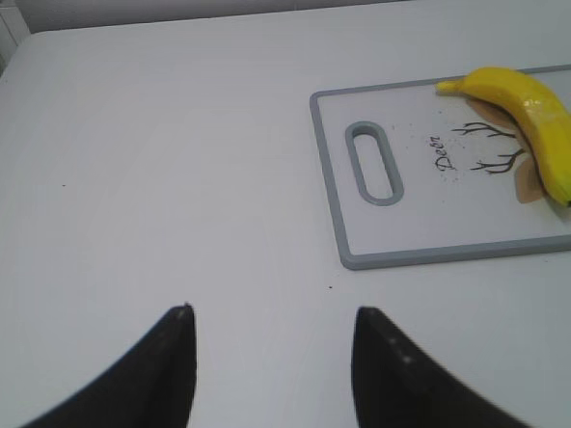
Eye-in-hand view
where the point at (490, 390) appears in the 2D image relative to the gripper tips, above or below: below
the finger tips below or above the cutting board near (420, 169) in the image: below
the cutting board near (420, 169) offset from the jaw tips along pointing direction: 33.1cm
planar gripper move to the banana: 24.6cm right / 0.4cm up
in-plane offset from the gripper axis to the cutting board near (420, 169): 14.1cm right / 4.1cm down
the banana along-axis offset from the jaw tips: 33.2cm
